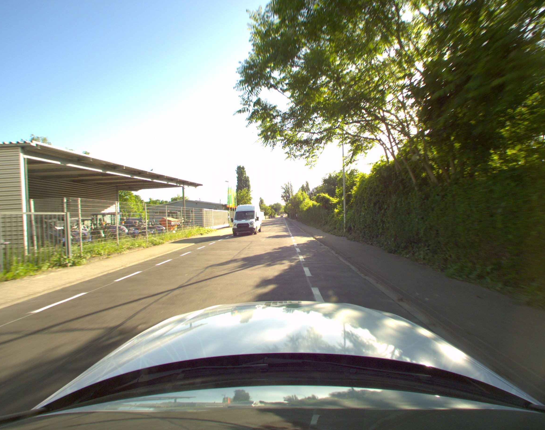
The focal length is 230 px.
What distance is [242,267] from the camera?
706 cm

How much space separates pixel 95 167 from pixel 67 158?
1.50 m

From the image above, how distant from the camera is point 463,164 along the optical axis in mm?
4713

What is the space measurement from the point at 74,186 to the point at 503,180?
2650 centimetres

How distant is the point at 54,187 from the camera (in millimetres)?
18321

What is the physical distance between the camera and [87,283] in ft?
20.8

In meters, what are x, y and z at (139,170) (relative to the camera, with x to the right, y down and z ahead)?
(-9.24, -3.04, 16.21)

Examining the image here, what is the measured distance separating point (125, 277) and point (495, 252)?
8.78m

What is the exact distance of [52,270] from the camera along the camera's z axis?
8.47 meters

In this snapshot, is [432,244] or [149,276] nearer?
[432,244]

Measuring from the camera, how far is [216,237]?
20912 mm

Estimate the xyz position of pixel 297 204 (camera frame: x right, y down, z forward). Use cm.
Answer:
(551, -228, 5023)

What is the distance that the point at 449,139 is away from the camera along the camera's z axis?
4.71 metres

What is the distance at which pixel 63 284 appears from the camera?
259 inches

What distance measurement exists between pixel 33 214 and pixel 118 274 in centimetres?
391

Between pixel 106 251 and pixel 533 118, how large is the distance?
1441cm

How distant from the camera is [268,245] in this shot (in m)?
12.3

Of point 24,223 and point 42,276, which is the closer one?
point 42,276

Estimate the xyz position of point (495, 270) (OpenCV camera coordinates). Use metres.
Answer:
(4.15, 1.02, 4.09)

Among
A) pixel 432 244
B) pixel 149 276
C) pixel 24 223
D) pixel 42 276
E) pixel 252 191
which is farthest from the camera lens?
pixel 252 191

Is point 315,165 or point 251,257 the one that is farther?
point 315,165

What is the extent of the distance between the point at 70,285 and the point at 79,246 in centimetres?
476

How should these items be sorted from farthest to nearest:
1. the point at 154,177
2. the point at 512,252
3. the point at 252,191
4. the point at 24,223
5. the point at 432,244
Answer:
1. the point at 252,191
2. the point at 154,177
3. the point at 24,223
4. the point at 432,244
5. the point at 512,252
